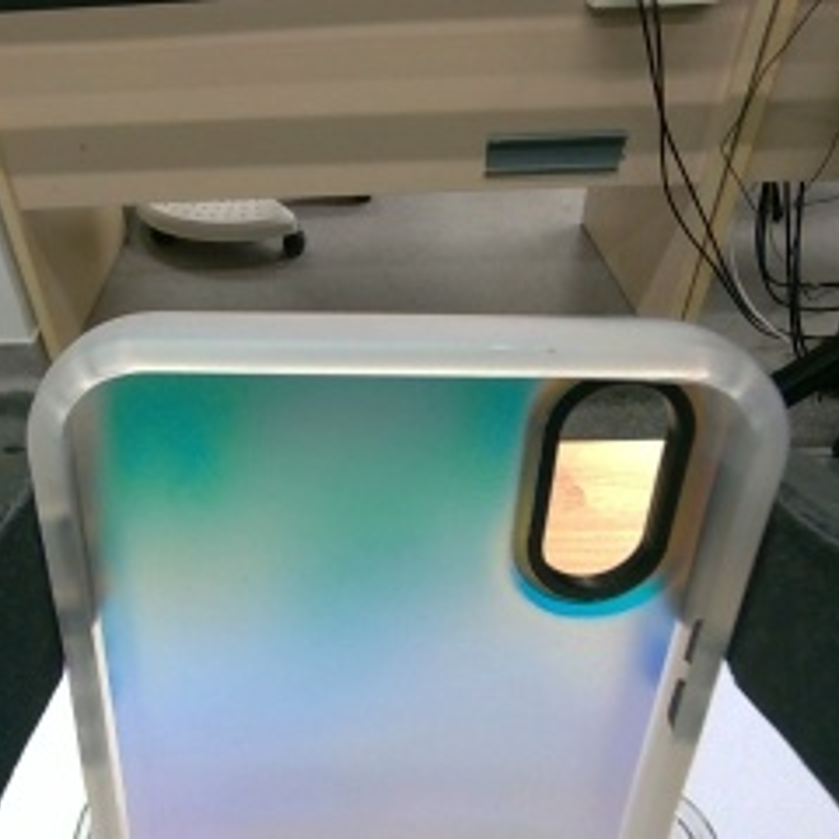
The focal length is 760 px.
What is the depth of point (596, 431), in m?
1.29
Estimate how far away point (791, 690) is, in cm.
7.7
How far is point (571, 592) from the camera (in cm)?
8.2
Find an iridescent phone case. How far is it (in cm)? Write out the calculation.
Pixel: (351, 679)
Endpoints: (54, 576), (746, 576)
Span in the image = 746 - 54 = 692 px
Physical span ≈ 7.0 cm
Depth = focal length * physical span / span in the image = 760 * 7.0 / 692 = 7.7 cm
